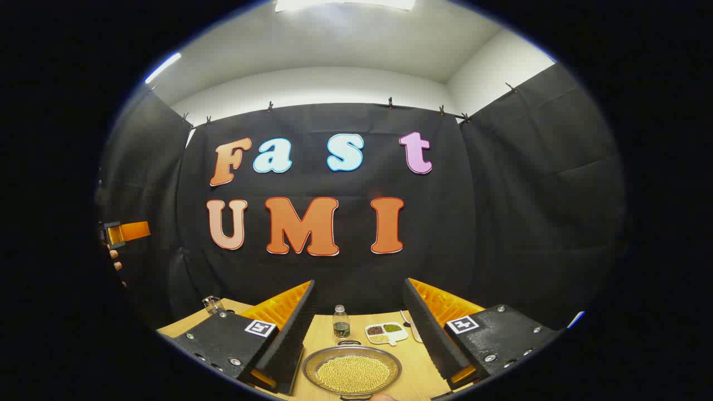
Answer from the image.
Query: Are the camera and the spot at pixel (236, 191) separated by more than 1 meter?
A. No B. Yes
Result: A
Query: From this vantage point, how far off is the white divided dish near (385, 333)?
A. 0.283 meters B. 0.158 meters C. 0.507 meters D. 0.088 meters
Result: C
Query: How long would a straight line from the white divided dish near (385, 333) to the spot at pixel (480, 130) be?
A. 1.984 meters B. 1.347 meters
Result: B
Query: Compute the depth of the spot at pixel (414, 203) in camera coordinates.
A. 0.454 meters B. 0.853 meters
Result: B
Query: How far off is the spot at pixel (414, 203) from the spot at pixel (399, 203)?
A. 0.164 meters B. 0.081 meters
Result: B
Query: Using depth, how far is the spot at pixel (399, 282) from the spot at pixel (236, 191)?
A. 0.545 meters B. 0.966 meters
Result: B
